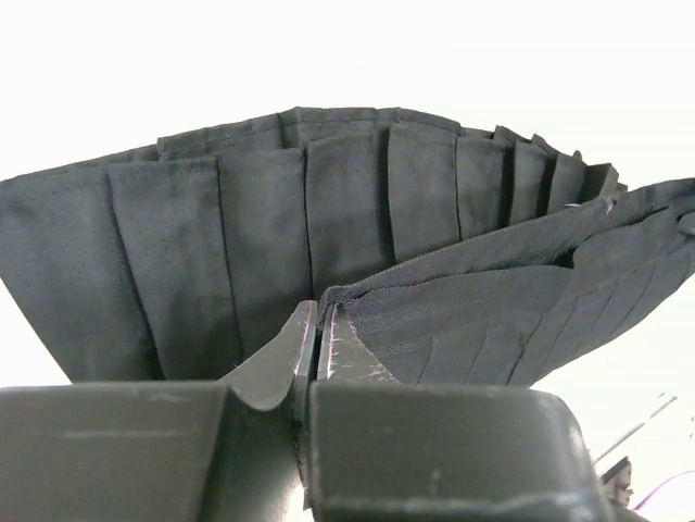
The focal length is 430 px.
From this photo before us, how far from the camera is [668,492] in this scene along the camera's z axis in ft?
2.09

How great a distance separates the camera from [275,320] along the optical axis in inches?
9.32

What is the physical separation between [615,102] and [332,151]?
0.35 m

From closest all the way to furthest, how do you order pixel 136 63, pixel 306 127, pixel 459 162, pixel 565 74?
pixel 136 63 < pixel 306 127 < pixel 459 162 < pixel 565 74

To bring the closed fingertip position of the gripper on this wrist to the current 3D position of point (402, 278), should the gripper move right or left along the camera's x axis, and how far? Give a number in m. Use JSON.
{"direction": "right", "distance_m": 0.041}

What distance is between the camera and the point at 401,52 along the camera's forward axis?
0.27 meters

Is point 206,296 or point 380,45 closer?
point 206,296

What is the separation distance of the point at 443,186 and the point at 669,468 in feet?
2.17

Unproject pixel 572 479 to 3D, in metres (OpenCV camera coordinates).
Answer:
(0.016, 0.015, 0.030)

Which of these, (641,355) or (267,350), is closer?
(267,350)

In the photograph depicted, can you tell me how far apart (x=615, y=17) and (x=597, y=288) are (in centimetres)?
28.0

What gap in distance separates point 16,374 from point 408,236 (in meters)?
0.22

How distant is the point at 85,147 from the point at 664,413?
0.77 metres

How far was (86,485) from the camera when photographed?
3.0cm

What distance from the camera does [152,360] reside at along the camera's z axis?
0.21m

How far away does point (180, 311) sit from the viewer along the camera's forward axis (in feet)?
0.69

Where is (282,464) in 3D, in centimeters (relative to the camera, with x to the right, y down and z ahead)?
(-0.8, 2.8, 5.9)

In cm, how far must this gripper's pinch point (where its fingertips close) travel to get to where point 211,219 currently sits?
9.5

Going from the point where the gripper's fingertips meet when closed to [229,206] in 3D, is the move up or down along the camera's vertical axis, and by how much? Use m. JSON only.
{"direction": "up", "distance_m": 0.047}

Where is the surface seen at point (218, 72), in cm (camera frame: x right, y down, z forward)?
(-6.0, -9.6, 21.0)

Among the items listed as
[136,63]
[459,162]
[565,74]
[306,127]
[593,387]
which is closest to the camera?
[136,63]

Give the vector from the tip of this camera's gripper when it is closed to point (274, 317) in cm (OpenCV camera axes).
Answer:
(-3.1, 1.2, 8.7)

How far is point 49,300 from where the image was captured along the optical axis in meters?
0.18

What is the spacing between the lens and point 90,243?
0.19 m

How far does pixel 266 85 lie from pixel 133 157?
0.08 metres

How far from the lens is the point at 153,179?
19.7 centimetres
